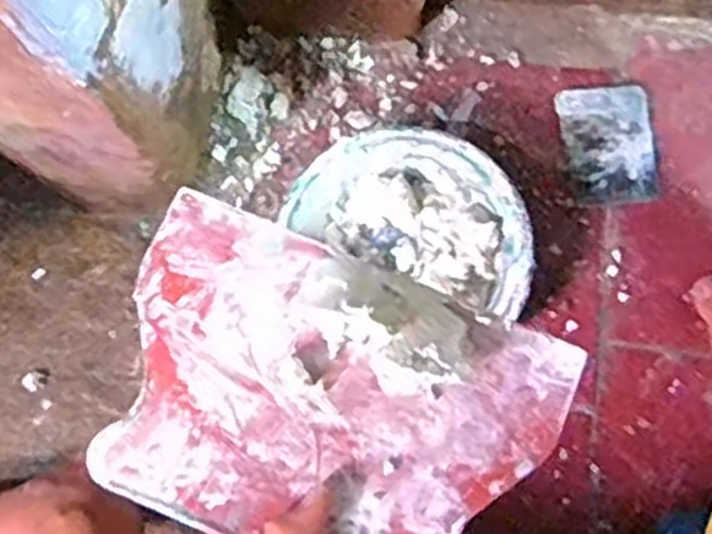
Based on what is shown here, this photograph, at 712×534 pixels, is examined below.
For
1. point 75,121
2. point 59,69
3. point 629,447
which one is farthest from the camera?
point 629,447

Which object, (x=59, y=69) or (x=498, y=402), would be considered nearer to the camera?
(x=498, y=402)

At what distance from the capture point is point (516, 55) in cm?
80.0

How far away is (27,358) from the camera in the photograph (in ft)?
2.498

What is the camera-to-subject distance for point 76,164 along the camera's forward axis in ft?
2.160

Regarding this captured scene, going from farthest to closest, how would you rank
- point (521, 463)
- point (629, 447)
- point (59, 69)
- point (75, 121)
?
1. point (629, 447)
2. point (75, 121)
3. point (59, 69)
4. point (521, 463)

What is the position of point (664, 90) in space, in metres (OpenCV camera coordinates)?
(0.273, -0.157, 0.798)

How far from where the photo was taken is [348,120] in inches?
31.04

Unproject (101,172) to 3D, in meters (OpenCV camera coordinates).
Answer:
(-0.193, -0.072, 0.673)

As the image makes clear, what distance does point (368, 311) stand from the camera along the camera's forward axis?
0.410m

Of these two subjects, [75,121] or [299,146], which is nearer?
[75,121]

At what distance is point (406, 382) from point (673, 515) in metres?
0.414

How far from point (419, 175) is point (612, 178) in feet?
0.545

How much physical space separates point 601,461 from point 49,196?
517 millimetres

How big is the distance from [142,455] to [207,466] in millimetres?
30

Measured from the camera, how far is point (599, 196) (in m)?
0.776

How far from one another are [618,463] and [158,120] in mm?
447

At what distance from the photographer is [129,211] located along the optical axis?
777 mm

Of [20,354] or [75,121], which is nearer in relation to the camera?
[75,121]

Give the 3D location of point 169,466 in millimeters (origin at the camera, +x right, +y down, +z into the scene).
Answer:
(-85, 90, 415)

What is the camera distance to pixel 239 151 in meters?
0.791

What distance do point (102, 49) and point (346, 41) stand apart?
0.339 m

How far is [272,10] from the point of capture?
787 mm
